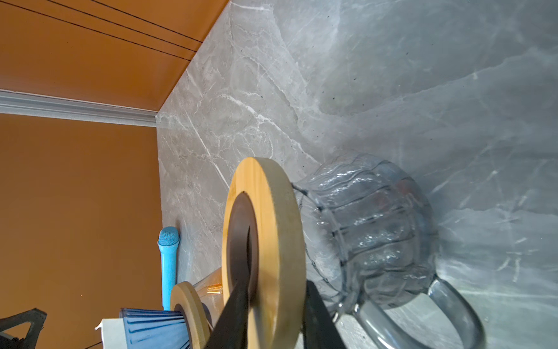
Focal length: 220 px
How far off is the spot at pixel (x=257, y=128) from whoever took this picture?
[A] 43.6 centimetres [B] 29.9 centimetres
[B]
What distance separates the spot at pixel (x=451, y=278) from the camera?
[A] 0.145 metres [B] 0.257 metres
[A]
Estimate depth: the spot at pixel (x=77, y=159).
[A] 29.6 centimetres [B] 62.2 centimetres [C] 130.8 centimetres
[B]
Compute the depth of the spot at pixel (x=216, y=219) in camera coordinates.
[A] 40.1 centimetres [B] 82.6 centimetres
[A]
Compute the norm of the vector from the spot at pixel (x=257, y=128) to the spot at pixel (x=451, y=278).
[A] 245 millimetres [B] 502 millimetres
[A]
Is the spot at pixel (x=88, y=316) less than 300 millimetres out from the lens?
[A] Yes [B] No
[B]
